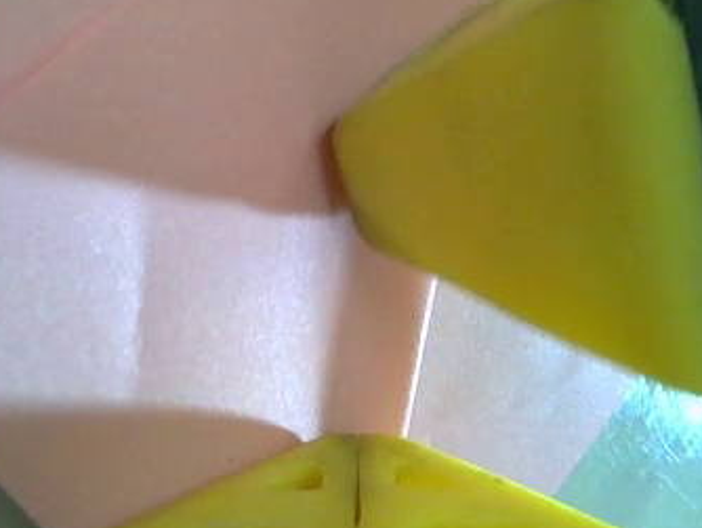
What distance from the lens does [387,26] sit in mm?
87

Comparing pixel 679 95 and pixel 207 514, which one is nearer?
pixel 679 95

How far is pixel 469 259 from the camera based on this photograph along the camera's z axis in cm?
7.0

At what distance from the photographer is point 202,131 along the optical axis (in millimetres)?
75

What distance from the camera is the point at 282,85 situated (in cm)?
7.9

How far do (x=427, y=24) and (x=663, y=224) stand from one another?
0.044 m

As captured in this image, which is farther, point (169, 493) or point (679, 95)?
point (169, 493)

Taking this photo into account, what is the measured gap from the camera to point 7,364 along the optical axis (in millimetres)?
68

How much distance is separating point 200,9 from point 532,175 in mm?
33

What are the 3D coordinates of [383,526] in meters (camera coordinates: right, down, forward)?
(0.003, 0.022, 0.074)

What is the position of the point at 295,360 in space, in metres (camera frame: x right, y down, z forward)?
(-0.006, 0.010, 0.088)

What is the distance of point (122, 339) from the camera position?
0.074 meters

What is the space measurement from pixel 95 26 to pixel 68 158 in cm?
1.1

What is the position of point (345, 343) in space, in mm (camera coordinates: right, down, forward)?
(-1, 9, 92)

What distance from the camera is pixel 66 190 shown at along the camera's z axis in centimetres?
6.8

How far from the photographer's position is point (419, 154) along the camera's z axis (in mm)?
69

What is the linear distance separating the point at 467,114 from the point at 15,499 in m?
0.049

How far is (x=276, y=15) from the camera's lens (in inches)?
3.04

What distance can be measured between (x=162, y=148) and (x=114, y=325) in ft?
0.053
